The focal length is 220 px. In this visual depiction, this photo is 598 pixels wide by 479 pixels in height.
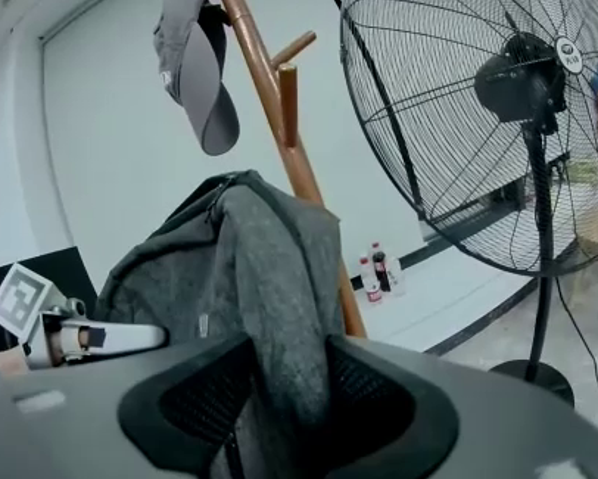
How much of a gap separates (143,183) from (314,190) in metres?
0.961

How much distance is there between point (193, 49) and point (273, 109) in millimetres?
118

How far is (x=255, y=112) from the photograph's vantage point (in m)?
0.855

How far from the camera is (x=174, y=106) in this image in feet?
2.653

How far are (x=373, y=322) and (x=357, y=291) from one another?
0.774 ft

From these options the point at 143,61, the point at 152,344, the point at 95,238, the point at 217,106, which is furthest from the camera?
the point at 95,238

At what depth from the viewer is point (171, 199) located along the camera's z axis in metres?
0.893

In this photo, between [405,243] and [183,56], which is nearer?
[183,56]

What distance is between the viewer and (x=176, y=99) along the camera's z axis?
231mm

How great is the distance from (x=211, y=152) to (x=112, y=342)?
248 mm

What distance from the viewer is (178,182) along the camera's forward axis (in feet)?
2.890

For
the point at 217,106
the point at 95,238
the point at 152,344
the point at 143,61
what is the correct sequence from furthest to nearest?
the point at 95,238 → the point at 143,61 → the point at 217,106 → the point at 152,344

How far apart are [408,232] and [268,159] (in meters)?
0.733

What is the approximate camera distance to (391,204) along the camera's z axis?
0.981m

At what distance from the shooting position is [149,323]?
0.686 feet

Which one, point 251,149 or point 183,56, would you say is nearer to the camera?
point 183,56

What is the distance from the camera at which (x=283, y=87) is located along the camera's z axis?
18.4 centimetres

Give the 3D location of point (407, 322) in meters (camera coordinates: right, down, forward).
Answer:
(0.464, 0.356, 0.880)

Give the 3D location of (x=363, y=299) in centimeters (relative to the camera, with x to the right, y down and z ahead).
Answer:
(30.1, 28.5, 101.4)

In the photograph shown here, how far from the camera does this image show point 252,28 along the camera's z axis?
224 mm

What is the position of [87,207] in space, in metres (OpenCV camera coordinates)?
(-1.066, -0.153, 0.851)

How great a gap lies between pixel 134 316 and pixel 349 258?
0.904m
